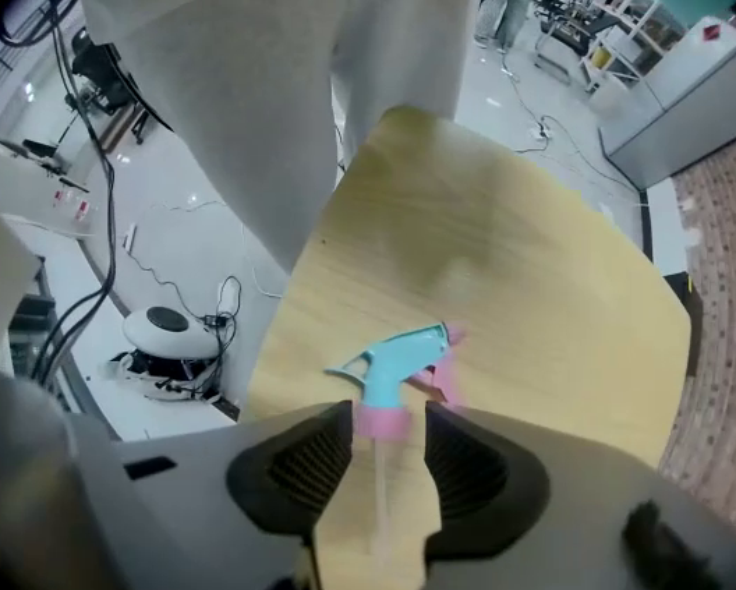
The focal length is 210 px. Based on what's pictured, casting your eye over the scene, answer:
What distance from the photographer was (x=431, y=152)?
15.4cm

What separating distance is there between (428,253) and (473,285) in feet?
0.128

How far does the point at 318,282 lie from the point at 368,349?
5.6 centimetres

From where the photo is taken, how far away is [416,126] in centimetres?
15.9

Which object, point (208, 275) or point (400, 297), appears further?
point (208, 275)

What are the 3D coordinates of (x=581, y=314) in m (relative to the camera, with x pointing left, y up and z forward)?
(-0.183, -0.016, 0.129)

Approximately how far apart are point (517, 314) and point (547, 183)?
0.136 metres

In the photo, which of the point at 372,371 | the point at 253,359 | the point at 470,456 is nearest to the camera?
the point at 470,456

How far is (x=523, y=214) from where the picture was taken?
0.471ft

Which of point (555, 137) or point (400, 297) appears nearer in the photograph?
point (400, 297)

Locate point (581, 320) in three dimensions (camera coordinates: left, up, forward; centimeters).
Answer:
(-18.2, -2.0, 12.8)

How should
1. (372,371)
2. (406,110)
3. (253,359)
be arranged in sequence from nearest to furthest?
1. (372,371)
2. (406,110)
3. (253,359)

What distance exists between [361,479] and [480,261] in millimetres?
174

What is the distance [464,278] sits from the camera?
139mm

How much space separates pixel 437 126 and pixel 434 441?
0.795ft

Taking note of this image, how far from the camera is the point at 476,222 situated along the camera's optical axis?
0.473 ft

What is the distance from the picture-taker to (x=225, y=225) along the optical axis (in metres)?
1.013

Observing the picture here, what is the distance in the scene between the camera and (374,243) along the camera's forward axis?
5.73 inches

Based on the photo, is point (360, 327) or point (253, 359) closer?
point (360, 327)

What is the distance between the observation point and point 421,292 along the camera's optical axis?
13.9 cm

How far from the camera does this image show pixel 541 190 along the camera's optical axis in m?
0.146

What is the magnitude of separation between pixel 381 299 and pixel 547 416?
0.165m

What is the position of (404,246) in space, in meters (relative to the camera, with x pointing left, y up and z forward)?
(-0.026, 0.034, 0.144)
